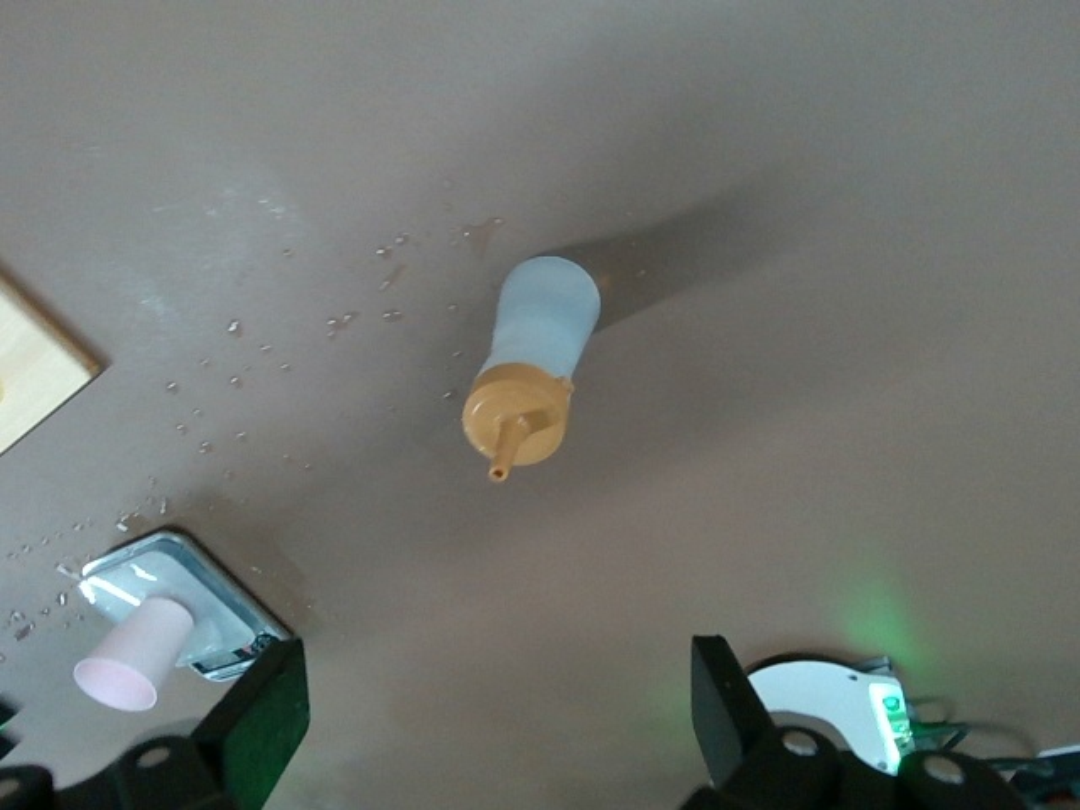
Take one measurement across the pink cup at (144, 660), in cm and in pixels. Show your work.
Actual size ≈ 6.6 cm
Opposite edges: (115, 630), (163, 680)
Size in the image = √((163 − 115)² + (680 − 630)²) = 69 px
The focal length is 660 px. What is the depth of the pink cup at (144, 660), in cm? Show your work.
Depth = focal length × actual size ÷ size in the image = 660 × 6.6 ÷ 69 = 63.1 cm
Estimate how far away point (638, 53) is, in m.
0.375
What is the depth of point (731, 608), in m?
0.611
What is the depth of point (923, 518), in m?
0.526
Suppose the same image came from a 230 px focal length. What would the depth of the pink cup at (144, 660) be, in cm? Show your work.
Depth = focal length × actual size ÷ size in the image = 230 × 6.6 ÷ 69 = 22.0 cm
